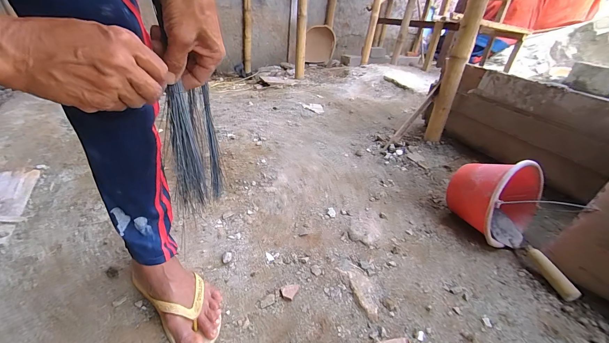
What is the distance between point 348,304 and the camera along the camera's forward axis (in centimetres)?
57.0

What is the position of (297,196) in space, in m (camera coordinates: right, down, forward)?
(-0.024, 0.079, 0.854)

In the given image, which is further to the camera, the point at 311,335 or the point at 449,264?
the point at 449,264

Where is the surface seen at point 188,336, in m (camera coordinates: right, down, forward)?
(-0.200, 0.285, 0.463)

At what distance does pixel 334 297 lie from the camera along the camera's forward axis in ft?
1.912

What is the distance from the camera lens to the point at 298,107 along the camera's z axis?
1546 millimetres

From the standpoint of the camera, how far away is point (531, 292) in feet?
2.127

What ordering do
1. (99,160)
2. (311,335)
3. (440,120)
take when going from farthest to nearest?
(440,120) → (311,335) → (99,160)

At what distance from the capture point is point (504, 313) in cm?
59.6

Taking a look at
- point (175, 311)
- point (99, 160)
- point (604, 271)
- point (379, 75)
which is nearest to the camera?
point (99, 160)

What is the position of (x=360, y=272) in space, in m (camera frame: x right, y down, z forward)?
(0.132, 0.238, 0.634)

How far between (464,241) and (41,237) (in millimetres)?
1093

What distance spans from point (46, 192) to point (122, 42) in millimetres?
794

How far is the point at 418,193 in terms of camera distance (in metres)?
0.956

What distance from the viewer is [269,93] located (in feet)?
6.014

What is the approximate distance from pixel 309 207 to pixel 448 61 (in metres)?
0.840

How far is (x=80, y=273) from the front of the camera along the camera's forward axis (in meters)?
0.575

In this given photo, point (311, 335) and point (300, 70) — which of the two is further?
point (300, 70)

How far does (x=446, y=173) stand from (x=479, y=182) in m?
0.332

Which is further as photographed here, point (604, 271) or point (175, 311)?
point (604, 271)

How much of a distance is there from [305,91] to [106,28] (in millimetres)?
1687

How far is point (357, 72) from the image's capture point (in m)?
2.118

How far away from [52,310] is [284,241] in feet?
1.551
